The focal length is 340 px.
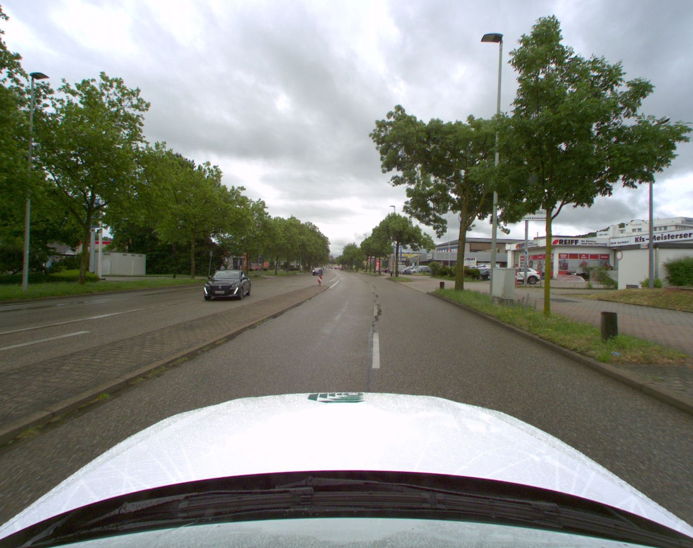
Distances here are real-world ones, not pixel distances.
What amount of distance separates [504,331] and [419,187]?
499 inches

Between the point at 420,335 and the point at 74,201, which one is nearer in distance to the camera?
the point at 420,335

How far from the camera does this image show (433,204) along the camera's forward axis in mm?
19689

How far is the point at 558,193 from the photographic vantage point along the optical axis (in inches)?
325

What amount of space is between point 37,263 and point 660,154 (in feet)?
96.9

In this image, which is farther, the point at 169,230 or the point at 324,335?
the point at 169,230

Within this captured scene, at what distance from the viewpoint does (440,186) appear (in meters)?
19.3

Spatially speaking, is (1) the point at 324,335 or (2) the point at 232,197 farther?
(2) the point at 232,197

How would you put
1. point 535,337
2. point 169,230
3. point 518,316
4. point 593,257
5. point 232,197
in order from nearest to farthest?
point 535,337 < point 518,316 < point 232,197 < point 169,230 < point 593,257

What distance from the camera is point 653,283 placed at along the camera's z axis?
697 inches

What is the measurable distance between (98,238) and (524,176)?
3002 cm

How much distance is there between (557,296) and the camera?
686 inches

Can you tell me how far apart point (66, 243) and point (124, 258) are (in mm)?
7671

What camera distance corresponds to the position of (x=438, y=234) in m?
21.1

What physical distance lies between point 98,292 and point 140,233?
26394 millimetres

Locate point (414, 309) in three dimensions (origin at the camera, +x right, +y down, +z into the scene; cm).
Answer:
(243, 127, 1253)

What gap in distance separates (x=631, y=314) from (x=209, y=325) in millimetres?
12227

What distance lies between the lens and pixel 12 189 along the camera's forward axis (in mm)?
12026

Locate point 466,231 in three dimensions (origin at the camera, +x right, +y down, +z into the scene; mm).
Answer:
(5753, -2068, 16691)

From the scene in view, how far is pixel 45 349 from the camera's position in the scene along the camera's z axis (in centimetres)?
591

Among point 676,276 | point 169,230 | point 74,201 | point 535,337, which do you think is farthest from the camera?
point 169,230

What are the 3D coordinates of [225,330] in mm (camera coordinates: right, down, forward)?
(-2786, 1283, 7641)

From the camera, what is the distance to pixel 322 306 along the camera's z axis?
13.0 m
